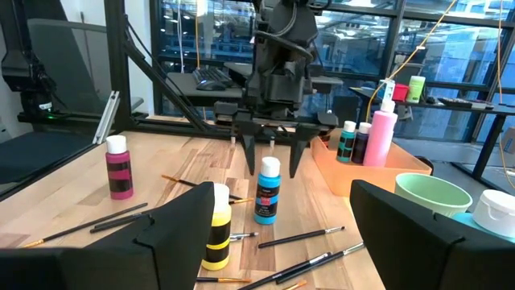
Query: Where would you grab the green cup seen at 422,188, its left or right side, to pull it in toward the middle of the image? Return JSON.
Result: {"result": "left"}
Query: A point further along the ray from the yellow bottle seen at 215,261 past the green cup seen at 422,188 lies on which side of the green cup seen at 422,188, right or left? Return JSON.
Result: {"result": "right"}
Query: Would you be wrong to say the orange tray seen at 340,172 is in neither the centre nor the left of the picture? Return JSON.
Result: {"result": "no"}
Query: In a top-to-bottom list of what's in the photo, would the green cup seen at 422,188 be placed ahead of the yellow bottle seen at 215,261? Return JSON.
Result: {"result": "yes"}
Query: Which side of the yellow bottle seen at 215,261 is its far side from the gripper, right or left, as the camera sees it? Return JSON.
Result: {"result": "left"}
